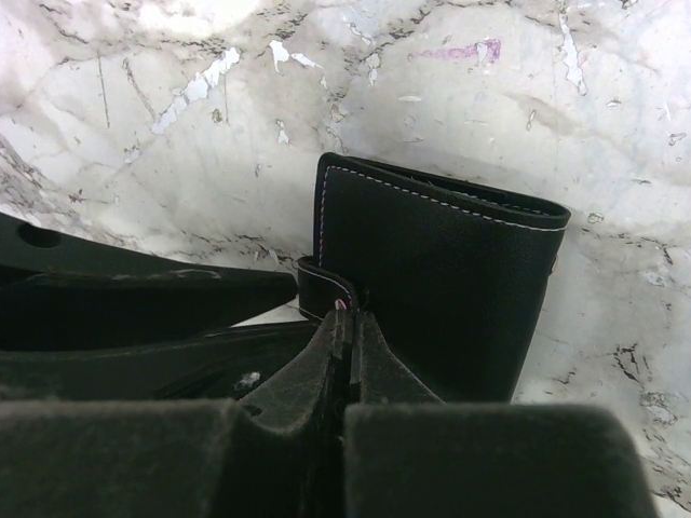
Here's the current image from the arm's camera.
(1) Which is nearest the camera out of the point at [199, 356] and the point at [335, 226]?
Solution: The point at [199, 356].
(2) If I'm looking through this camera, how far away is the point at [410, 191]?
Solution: 13.4cm.
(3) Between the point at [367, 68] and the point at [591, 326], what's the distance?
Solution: 10.4cm.
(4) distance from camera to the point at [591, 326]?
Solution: 13.7cm.
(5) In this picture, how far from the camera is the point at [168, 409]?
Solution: 3.5cm.
